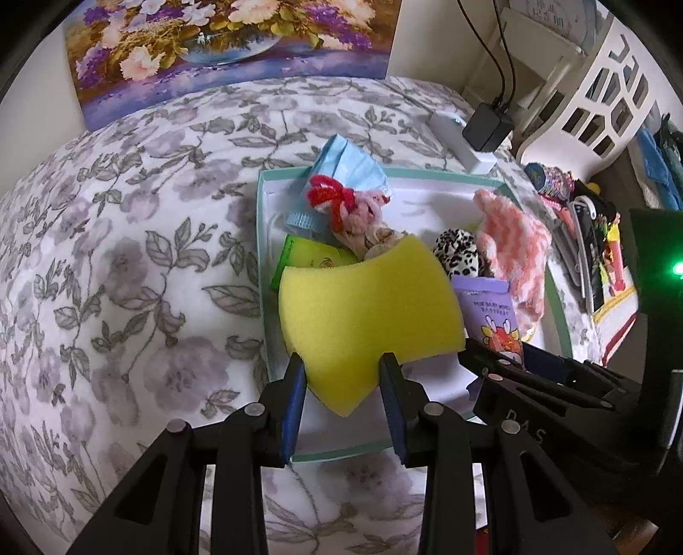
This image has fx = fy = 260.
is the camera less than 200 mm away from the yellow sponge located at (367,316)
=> yes
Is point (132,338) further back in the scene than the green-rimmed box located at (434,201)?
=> no
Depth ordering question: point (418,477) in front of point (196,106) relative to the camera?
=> yes
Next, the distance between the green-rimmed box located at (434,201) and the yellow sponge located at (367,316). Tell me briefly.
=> About 191 mm, straight-line.
